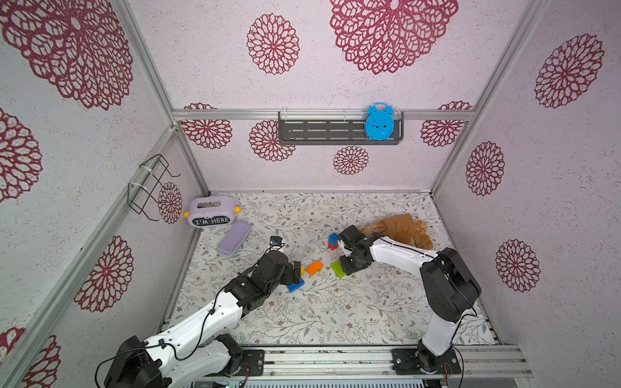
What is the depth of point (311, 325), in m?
0.835
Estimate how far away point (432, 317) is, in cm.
58.2
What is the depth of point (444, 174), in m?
1.173
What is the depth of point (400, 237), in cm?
95.3
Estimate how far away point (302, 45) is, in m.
0.783
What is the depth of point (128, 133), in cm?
74.8
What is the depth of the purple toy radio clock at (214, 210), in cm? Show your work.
Actual span ≈ 23.0 cm
Opposite edges: (188, 210), (241, 210)
Span in pixels = 241 - 188 = 53 px
Focal length ≈ 240 px
Depth = focal length · actual span / span in pixels = 240 · 23.0 / 53 = 104.2 cm
